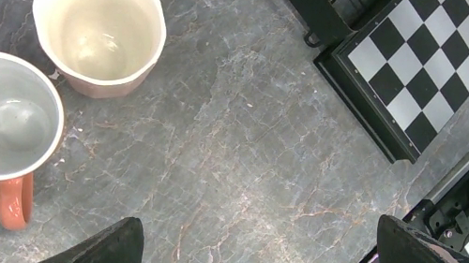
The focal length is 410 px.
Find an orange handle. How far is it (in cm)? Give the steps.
Position in the image: (15, 189)
Endpoints: (15, 178), (15, 229)
Size in pixels = 229 - 178 = 51 px
Physical size: about 3.6 cm
Depth = focal length * physical size / size in pixels = 410 * 3.6 / 51 = 28.9 cm
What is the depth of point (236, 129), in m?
0.42
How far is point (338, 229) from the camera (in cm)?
46.7
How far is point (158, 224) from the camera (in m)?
0.39
